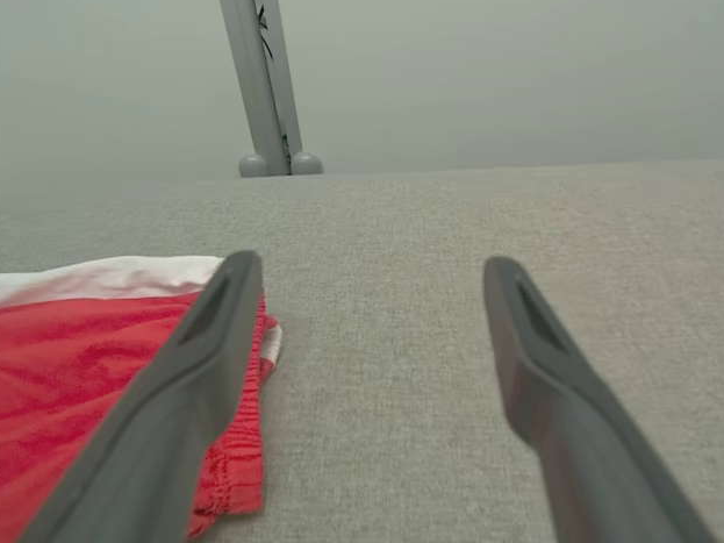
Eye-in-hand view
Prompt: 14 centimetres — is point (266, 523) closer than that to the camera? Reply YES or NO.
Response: NO

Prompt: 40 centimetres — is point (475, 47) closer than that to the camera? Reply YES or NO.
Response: NO

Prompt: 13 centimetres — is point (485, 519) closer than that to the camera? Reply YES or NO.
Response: NO

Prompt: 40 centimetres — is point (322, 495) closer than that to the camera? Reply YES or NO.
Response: YES

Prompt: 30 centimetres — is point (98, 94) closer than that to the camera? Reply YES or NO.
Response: NO

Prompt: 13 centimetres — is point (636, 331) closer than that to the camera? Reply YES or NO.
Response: NO

